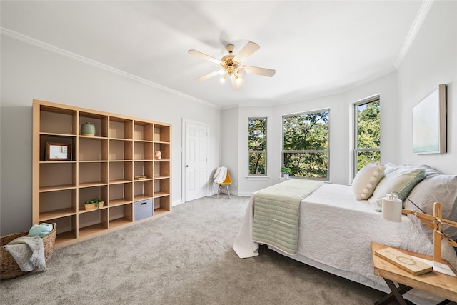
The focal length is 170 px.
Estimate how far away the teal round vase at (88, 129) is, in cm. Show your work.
Edge pixels: (80, 129), (95, 129)
Physical span ≈ 21.8 cm
Span in pixels = 95 - 80 = 15 px
Depth = focal length * physical span / span in pixels = 170 * 21.8 / 15 = 247.1 cm
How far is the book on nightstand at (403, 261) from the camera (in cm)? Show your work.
Edge pixels: (381, 249), (428, 272)
Physical span ≈ 33.5 cm
Span in pixels = sqrt((428 - 381)^2 + (272 - 249)^2) = 52 px
Depth = focal length * physical span / span in pixels = 170 * 33.5 / 52 = 109.5 cm
